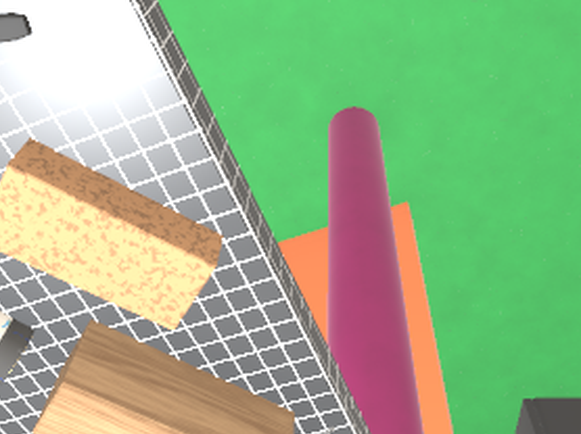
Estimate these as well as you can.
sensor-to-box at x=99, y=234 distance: 31 centimetres
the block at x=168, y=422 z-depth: 35 centimetres
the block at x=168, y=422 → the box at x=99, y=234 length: 10 centimetres
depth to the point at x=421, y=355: 94 centimetres
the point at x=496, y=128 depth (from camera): 121 centimetres
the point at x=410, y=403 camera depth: 62 centimetres
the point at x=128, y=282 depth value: 32 centimetres
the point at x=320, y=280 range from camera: 119 centimetres
